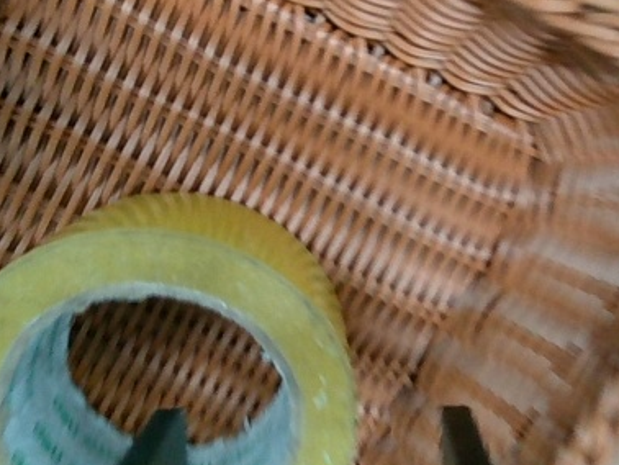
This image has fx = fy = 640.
How far is the basket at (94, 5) laterally from where the fingertips are? Answer in a sentence.
I'd say 6.5 cm to the left.
How much approach distance remains between the fingertips and the basket? Answer in a sentence.
The basket is 3.4 cm ahead.
Does the translucent yellow tape roll lie closer than 6.7 cm to the tips of the claw?
Nope
Should the gripper go up or down in the onboard camera view so it's aimed squarely at the basket? Answer in a sentence.
Shift up, then it points at the basket.
